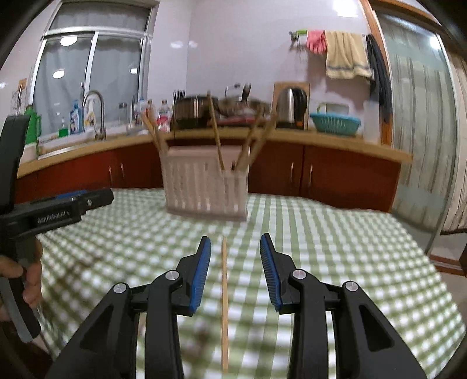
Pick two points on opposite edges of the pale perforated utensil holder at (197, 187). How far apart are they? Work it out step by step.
True size ≈ 15.3 cm
Edge pixels: (204, 146), (204, 216)
Apparent size = 216 - 146 = 70 px
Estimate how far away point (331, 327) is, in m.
0.136
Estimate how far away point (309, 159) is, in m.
0.593
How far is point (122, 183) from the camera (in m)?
0.749
